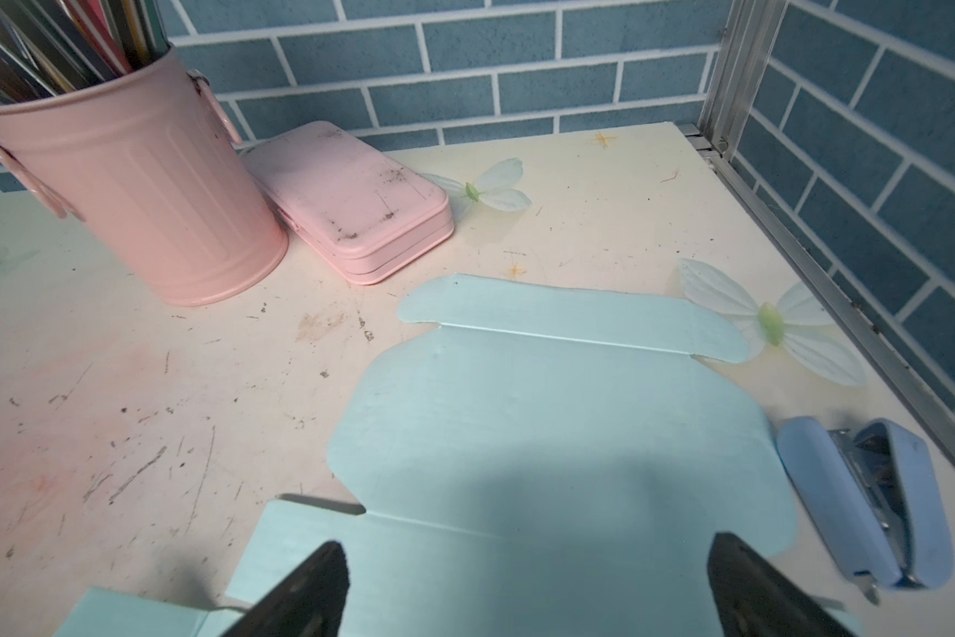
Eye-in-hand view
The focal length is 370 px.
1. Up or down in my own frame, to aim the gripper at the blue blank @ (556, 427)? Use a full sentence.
In gripper coordinates, the vertical direction toward the blue blank @ (556, 427) is down.
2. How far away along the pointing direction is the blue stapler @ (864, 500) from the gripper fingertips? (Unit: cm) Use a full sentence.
Projected onto the approach axis, the distance from the fingertips to the blue stapler @ (864, 500) comes to 3.6 cm.
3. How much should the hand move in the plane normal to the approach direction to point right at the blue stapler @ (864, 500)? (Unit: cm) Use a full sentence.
To center the blue stapler @ (864, 500) on the tool axis, the gripper moves 12.9 cm right and 2.4 cm down.
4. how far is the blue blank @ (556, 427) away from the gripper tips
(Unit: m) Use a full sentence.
The blue blank @ (556, 427) is located 0.092 m from the end effector's fingertips.
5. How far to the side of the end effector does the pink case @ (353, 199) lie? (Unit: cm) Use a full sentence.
With respect to the gripper tips, the lateral displacement of the pink case @ (353, 199) is 11.7 cm left.
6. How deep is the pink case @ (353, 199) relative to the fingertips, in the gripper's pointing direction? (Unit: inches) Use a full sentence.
For the fingertips to be even with the pink case @ (353, 199), the arm must advance 8.5 in.
